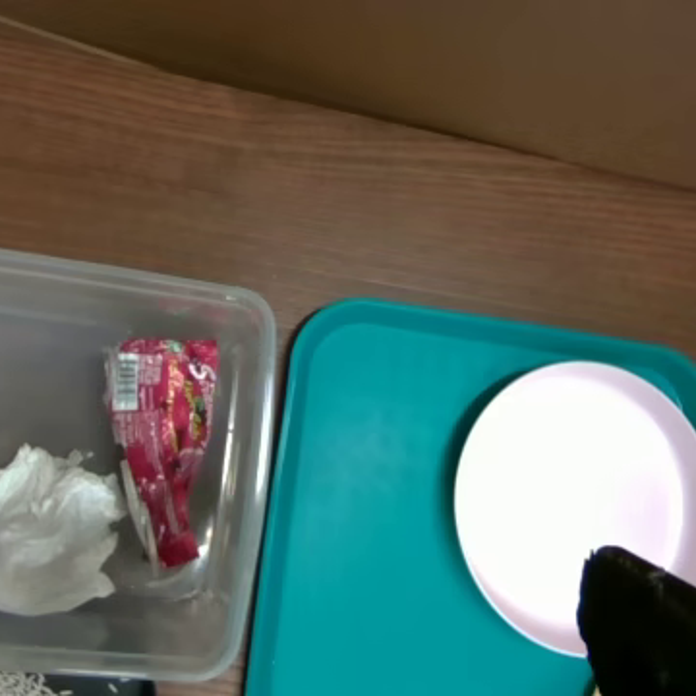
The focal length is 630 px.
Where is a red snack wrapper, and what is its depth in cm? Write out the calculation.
Position in the image: (159, 370)
Opposite edges: (162, 341), (162, 565)
Apparent size = 565 - 341 = 224 px
Real size ≈ 12.8 cm
Distance = focal length · real size / apparent size = 630 · 12.8 / 224 = 36.0 cm
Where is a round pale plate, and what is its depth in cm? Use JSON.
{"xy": [584, 464], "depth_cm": 43.1}
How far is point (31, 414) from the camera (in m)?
0.390
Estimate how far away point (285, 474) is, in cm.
40.4
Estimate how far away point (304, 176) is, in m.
0.443
